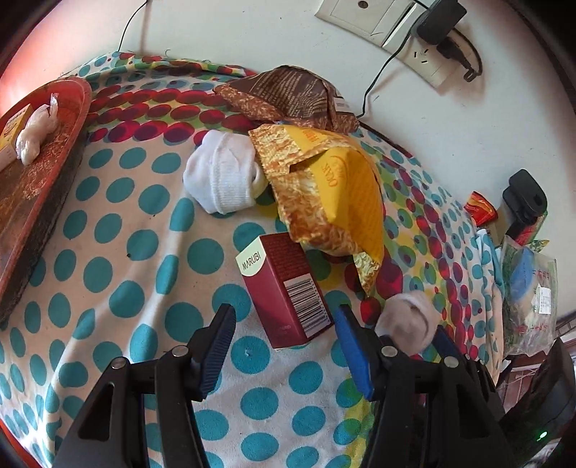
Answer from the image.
(1) What is the real-world size of the dark red carton at its longest?
Solution: 6.2 centimeters
(2) Ignore everything else; how wide is the dark red carton?
Solution: 3.7 centimeters
(3) I want to know how far the dotted cloth near x=126, y=274 is from the brown bag near x=288, y=94.
Solution: 19.3 centimeters
(4) Of the two, the yellow snack bag near x=331, y=191 and the brown bag near x=288, y=94, which is closest to the camera?
Solution: the yellow snack bag
